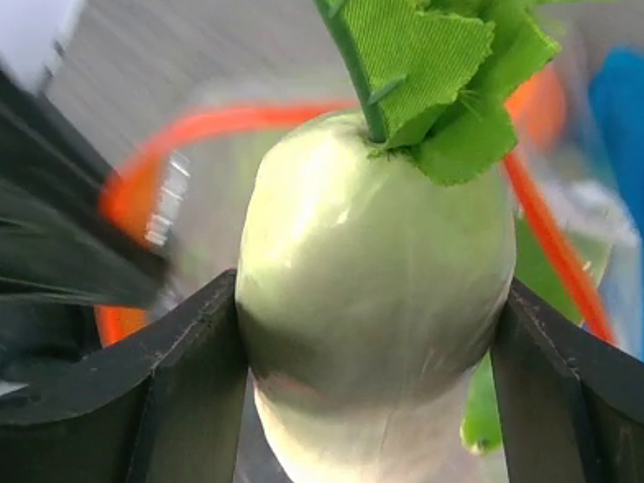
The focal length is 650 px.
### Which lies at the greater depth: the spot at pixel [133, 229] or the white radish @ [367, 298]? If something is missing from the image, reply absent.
The spot at pixel [133, 229].

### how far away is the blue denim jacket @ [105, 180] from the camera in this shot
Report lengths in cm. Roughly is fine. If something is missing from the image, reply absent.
absent

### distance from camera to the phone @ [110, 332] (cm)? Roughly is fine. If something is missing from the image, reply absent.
absent

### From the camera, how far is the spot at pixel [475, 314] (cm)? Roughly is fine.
Approx. 11 cm.

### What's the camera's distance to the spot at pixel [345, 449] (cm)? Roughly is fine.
Approx. 12 cm.

